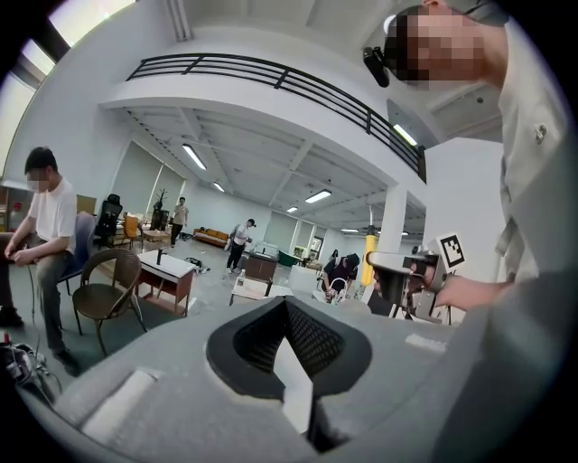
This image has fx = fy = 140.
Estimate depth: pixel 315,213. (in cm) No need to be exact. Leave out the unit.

469

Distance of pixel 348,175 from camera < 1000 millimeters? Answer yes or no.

no

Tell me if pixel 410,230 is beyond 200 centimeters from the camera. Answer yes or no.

yes

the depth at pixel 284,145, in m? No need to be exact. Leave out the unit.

2.16

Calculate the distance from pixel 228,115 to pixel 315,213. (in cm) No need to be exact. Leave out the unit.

379

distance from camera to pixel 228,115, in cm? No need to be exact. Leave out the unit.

163

